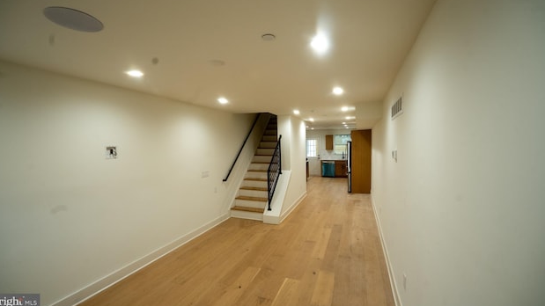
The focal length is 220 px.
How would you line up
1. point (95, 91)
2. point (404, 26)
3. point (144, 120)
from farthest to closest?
1. point (144, 120)
2. point (95, 91)
3. point (404, 26)

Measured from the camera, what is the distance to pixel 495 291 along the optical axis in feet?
2.19

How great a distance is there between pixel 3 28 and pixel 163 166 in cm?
229

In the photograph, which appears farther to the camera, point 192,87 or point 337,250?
point 337,250

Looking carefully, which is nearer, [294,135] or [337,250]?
[337,250]

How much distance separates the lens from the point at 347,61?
6.46ft

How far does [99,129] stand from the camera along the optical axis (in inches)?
98.8

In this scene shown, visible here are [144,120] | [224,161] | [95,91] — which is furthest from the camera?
[224,161]

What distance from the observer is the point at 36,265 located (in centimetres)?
203

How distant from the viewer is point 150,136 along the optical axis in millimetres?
3177

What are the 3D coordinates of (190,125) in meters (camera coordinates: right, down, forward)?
(-1.47, -0.50, 3.92)

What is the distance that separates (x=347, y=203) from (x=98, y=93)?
5.75m

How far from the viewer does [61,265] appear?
2193 millimetres

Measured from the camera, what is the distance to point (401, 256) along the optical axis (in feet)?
6.80

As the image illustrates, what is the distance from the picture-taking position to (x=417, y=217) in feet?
5.05

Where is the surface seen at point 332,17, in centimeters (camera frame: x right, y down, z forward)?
(35, -79, 127)

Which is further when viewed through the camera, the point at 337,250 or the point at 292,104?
the point at 292,104

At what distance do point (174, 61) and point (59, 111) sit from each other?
4.49 feet

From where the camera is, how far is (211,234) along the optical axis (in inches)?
163

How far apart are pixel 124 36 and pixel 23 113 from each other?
4.63 feet

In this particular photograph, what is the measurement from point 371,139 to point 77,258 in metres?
7.01

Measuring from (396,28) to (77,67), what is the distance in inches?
105

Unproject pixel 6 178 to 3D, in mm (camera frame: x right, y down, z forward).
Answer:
(-2281, 222, 1861)
